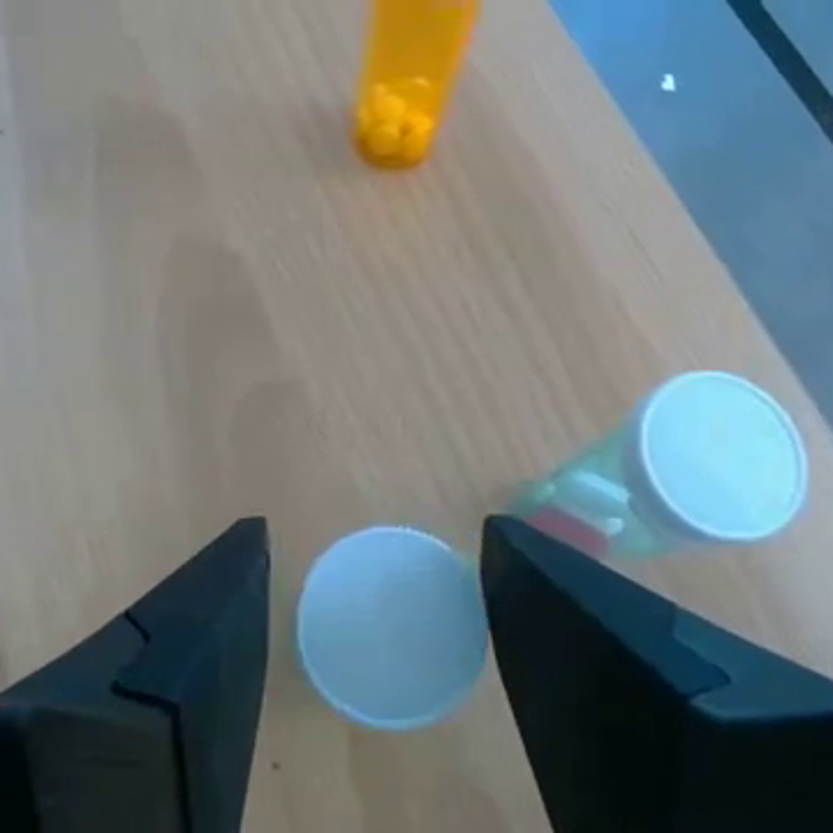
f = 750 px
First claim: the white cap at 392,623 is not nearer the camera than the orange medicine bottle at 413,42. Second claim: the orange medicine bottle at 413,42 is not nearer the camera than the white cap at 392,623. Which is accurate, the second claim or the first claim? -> the second claim
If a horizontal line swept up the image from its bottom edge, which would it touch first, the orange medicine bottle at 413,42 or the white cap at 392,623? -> the white cap
